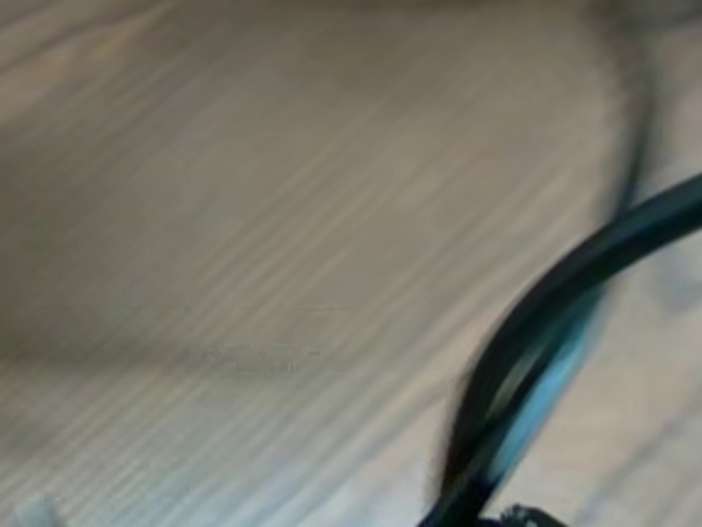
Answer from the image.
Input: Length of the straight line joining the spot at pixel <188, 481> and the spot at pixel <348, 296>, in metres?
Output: 0.086 m
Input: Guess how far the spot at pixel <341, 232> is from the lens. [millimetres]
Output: 296 mm
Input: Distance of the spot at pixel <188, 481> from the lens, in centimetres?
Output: 25.5 cm
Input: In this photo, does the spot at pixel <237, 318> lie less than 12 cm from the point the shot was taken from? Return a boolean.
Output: False
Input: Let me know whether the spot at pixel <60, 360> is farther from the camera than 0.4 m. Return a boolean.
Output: False
